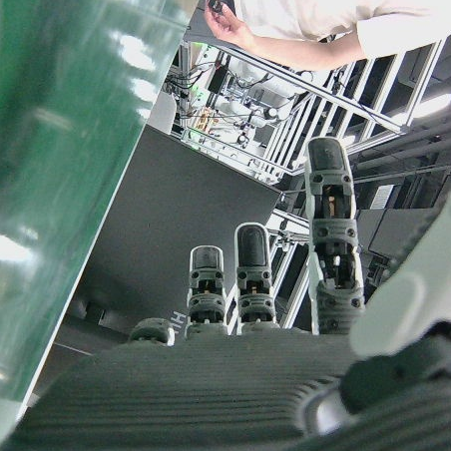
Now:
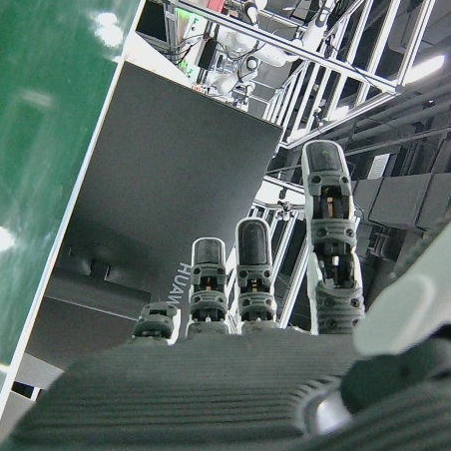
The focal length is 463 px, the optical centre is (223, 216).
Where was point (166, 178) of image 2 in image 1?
[165, 229]
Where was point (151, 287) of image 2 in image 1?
hidden
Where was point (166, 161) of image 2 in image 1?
[166, 213]
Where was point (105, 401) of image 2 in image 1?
on the gripper
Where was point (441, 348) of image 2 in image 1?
on the gripper
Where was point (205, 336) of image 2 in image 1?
on the gripper
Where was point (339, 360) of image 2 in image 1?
on the gripper
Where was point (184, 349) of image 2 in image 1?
on the gripper
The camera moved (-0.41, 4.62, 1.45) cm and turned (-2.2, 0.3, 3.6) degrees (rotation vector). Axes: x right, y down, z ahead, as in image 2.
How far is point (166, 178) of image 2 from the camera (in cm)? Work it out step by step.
Same point in image 1: (165, 229)
Lens distortion: small
Without the rotation = (165, 229) rotated by (2.2, -0.3, -3.6) degrees = (163, 215)
Shift in y = 215 − 178 = 37 px
Pixels from centre = 215 − 216 = -1 px
Depth = (focal length × move down − pixels from centre × move ahead) / shift = (463 × 4.62 − (-1) × 1.45) / 37 = (2139.06 − (-1.45)) / 37 = 2140.51 / 37 = 57.9 cm
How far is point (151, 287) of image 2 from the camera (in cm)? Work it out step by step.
Same point in image 1: hidden, so can't triangulate
Depth ≈ 64.3 cm
